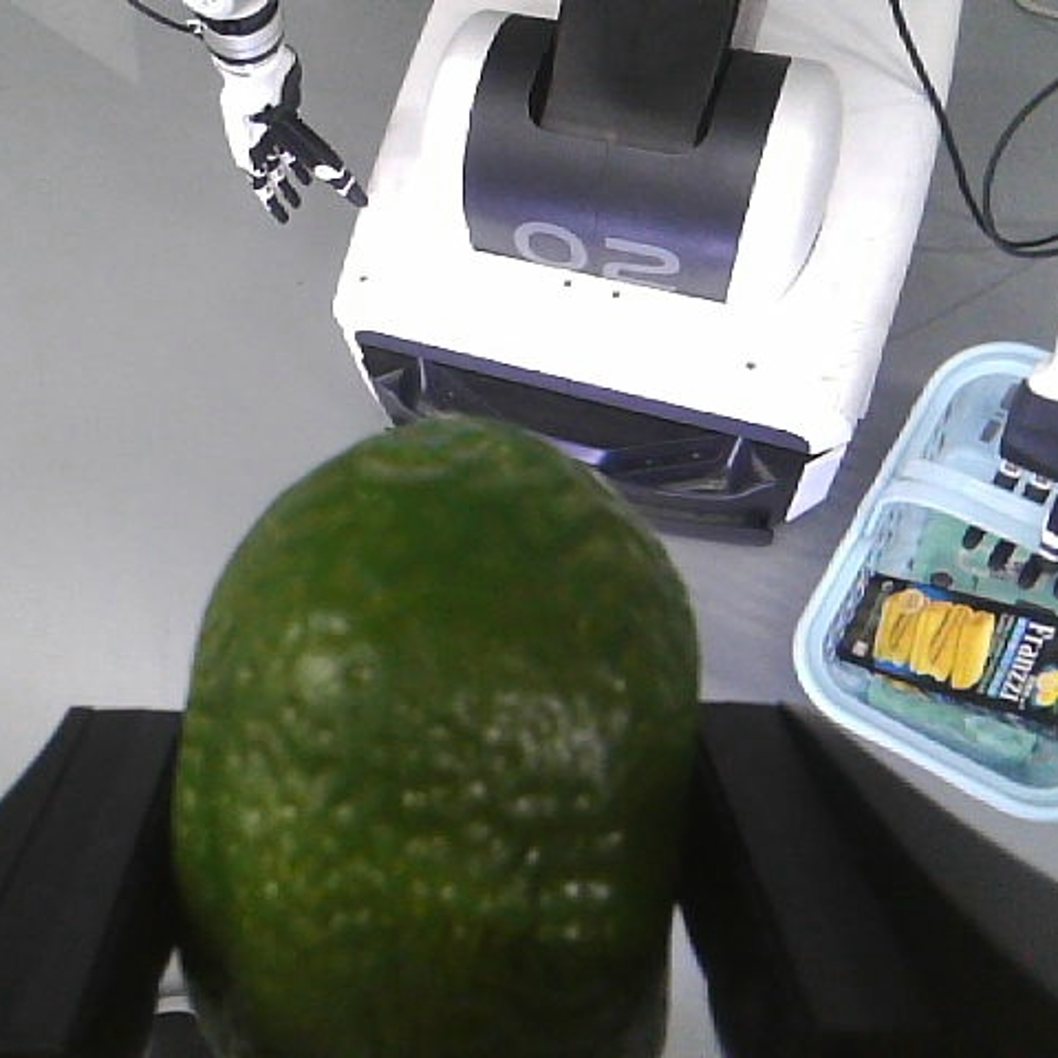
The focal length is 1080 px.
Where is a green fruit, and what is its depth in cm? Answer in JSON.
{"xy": [435, 730], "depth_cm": 8.8}
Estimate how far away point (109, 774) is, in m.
0.104
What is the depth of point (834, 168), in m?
0.757
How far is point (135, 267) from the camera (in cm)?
130.5
